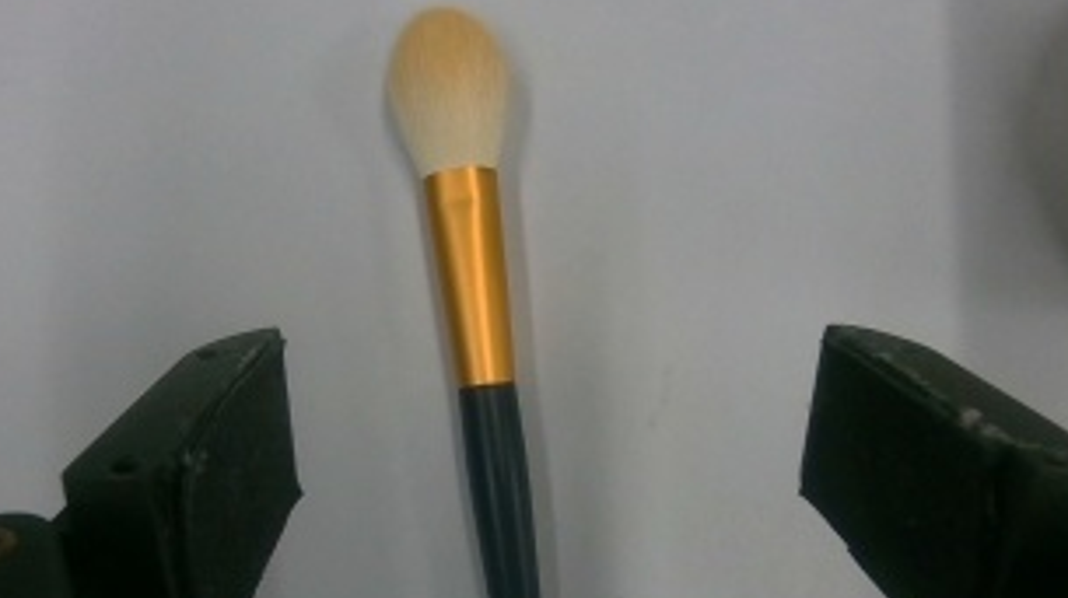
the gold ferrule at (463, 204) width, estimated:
0.5 in
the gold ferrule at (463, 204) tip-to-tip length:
1.8 in
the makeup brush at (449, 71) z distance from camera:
6.1 in
